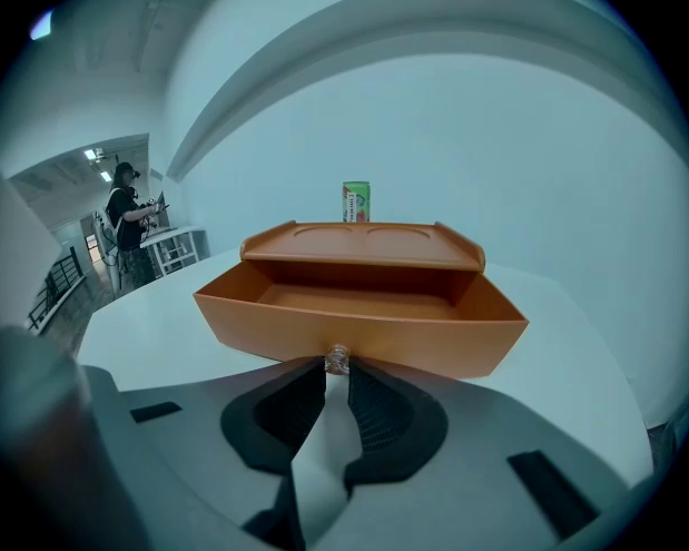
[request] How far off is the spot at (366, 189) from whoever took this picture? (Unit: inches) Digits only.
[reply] 12.3
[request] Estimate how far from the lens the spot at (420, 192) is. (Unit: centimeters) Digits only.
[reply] 43.8
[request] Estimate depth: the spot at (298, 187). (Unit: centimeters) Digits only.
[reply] 64.2
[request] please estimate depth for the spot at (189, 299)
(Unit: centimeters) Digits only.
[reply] 21.9
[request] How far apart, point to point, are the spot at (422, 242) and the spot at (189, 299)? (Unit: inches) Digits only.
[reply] 13.8
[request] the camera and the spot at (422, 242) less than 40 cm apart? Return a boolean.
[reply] True
